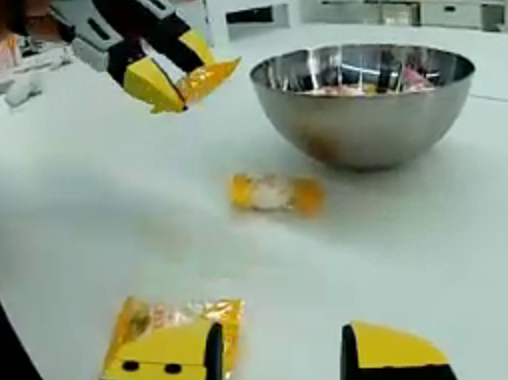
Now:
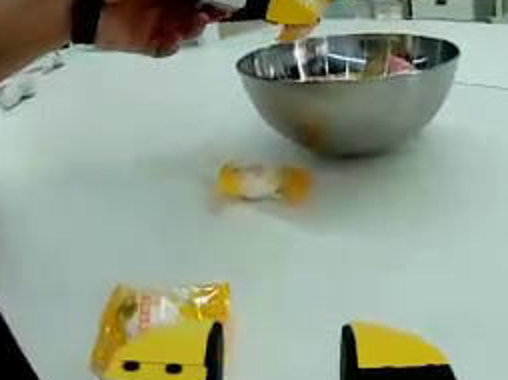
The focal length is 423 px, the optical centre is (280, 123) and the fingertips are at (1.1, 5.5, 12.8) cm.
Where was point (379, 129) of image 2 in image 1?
[392, 143]
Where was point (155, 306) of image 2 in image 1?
[168, 320]
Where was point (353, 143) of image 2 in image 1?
[366, 156]
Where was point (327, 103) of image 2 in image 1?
[341, 116]
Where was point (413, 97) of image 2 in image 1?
[426, 113]
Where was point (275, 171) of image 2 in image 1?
[287, 182]
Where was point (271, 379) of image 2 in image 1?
out of view
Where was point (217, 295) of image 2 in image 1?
[229, 310]
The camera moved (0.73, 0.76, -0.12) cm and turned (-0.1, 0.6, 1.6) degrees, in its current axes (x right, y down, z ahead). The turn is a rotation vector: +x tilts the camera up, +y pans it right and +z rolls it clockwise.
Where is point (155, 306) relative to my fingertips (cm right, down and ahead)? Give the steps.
In image 1: (168, 320)
Lens distortion: too large to triangulate
Depth by eye: about 18.6 cm
Right of the camera: about -6.1 cm
Down from the camera: about 8.9 cm
Offset = (right, down, depth) - fingertips = (-6.1, 8.9, 18.6) - (1.1, 5.5, 12.8) = (-7.2, 3.4, 5.8) cm
Would the fingertips close on that exact spot? no
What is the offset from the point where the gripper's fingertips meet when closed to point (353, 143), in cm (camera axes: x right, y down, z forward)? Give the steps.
In image 1: (366, 156)
Lens distortion: small
Corrected for the turn = (366, 156) rotated by (0.1, -0.6, -1.6) degrees = (362, 153)
Parallax in y = 153 - 143 = 10 px
Pixels from centre = 153 - 123 = 30 px
Depth = (focal length * move down - pixels from centre * move ahead) / parallax = (423 * 0.76 - 30 * (-0.12)) / 10 = (321.48 - (-3.6)) / 10 = 325.08 / 10 = 32.5 cm
Right of the camera = (x - centre x) * depth / focal length = (353 - 280) * 32.5 / 423 = 5.6 cm
Down from the camera = (y - centre y) * depth / focal length = (143 - 123) * 32.5 / 423 = 1.5 cm
Offset = (right, down, depth) - fingertips = (5.6, 1.5, 32.5) - (1.1, 5.5, 12.8) = (4.5, -4.0, 19.7) cm
Would the fingertips close on that exact spot? no
